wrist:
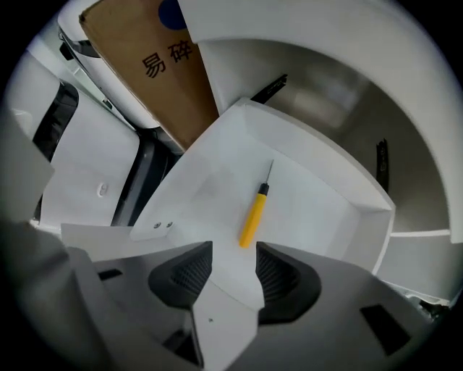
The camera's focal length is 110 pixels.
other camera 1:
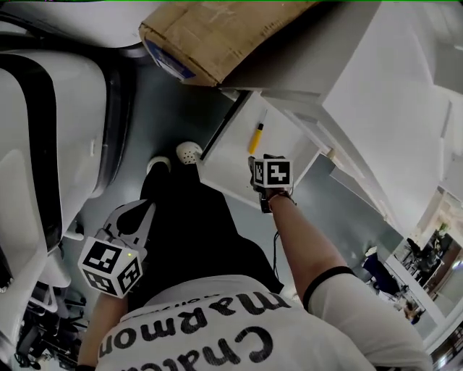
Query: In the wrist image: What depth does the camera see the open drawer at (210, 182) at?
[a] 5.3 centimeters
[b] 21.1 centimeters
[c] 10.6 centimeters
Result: b
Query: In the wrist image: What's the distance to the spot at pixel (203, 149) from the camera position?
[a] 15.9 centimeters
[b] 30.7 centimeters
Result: a
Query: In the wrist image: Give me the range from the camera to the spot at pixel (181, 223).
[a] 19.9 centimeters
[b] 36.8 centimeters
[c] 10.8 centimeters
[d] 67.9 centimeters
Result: a
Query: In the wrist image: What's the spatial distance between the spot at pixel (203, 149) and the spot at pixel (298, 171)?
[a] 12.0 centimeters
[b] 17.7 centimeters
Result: b
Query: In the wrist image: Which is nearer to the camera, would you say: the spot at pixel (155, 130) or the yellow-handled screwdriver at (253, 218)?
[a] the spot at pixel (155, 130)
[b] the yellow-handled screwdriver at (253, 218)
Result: b
